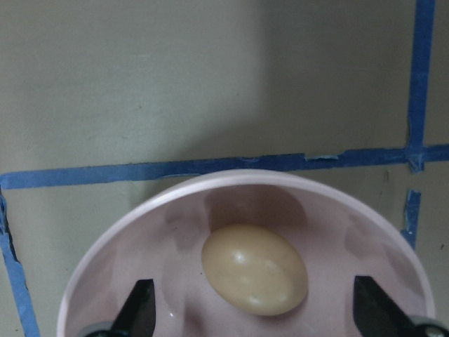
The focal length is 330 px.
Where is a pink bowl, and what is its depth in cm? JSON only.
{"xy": [330, 218], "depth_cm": 17.0}
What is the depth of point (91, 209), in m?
0.186
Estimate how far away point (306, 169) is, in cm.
18.4
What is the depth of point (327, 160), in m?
0.183
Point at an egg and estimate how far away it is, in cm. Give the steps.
Pixel: (254, 269)
Endpoints: (204, 244), (306, 295)
Size in the image = sqrt((306 - 204)**2 + (295 - 244)**2) = 114 px
Physical size ~ 5.8 cm
Distance from the camera = focal length * physical size / size in the image = 330 * 5.8 / 114 = 16.8 cm
